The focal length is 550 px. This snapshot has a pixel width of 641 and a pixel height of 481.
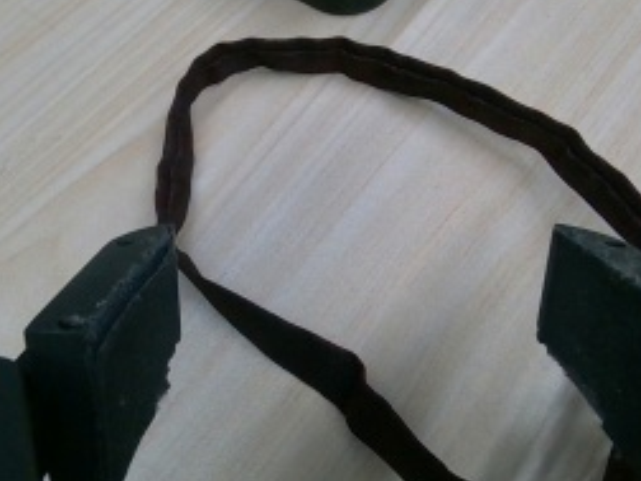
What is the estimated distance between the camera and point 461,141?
0.167 meters

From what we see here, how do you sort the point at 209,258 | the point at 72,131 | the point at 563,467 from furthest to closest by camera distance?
the point at 72,131
the point at 209,258
the point at 563,467

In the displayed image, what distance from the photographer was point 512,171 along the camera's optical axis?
0.162 metres

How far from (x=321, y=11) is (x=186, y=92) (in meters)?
0.056

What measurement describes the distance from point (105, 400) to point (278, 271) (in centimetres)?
8.8

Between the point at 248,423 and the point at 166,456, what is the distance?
0.070 feet

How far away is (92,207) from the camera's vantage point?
16.6cm

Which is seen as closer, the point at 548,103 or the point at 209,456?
the point at 209,456

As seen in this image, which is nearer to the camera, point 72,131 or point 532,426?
point 532,426

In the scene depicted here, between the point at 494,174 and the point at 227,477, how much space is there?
110 millimetres

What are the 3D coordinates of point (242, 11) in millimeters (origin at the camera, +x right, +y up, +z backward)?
(-28, 81, -193)

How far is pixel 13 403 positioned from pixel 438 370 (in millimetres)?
104

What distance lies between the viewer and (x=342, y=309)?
0.149 m

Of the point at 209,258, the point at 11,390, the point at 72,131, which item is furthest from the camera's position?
the point at 72,131

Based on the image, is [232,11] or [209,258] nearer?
[209,258]

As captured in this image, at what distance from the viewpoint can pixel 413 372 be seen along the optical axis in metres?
0.142

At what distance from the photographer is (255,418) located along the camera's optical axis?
0.457ft

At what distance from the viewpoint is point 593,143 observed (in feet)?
0.541

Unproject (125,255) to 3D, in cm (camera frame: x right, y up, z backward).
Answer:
(-3.0, -0.2, -8.4)

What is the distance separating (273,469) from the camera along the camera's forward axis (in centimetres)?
13.5

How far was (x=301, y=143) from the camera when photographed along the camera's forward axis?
0.170 meters

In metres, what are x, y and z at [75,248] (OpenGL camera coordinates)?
(-0.072, -0.002, -0.161)

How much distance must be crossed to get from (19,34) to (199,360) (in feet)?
0.461
